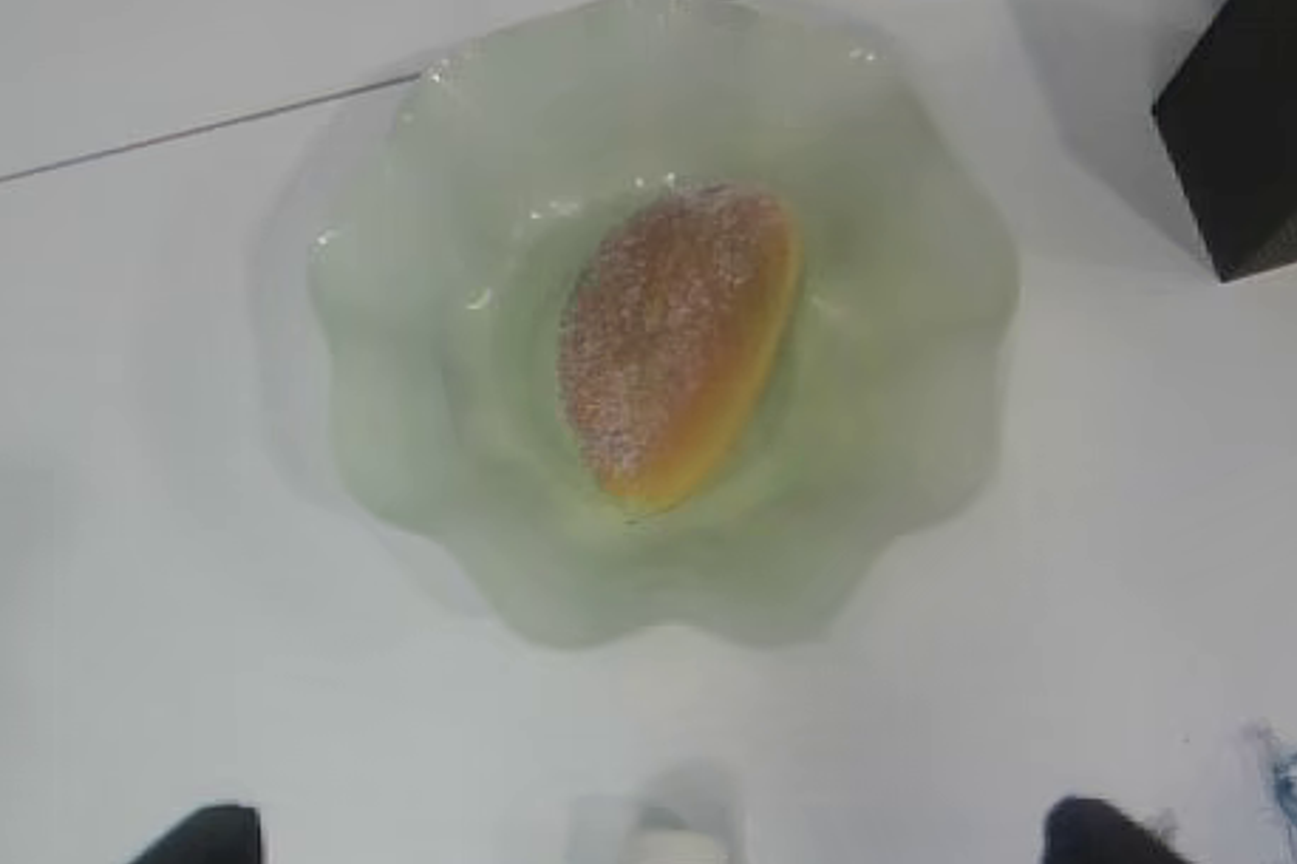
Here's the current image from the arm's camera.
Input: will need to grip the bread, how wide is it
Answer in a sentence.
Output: My estimate is 6.8 cm.
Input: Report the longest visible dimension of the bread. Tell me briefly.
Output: Roughly 10.3 cm at its longest.
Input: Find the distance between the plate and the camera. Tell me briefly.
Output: Somewhere near 45.0 cm.
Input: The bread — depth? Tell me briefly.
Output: Maybe 41.3 cm.
